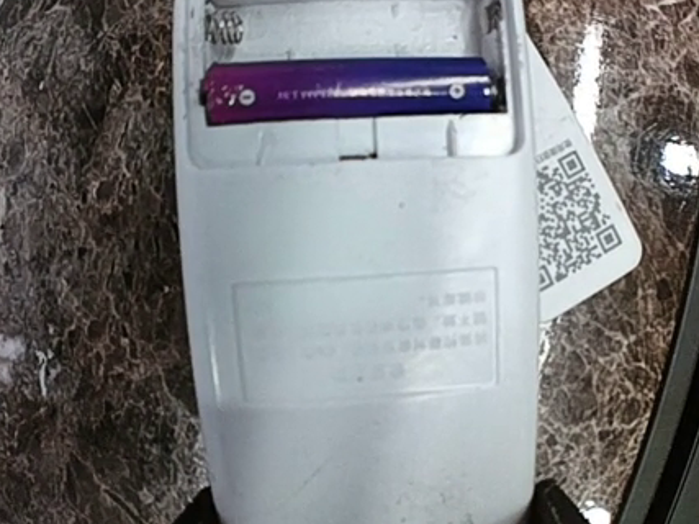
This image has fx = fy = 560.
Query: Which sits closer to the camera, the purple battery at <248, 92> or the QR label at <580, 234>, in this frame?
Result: the purple battery
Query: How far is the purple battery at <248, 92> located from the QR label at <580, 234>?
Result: 0.08 meters
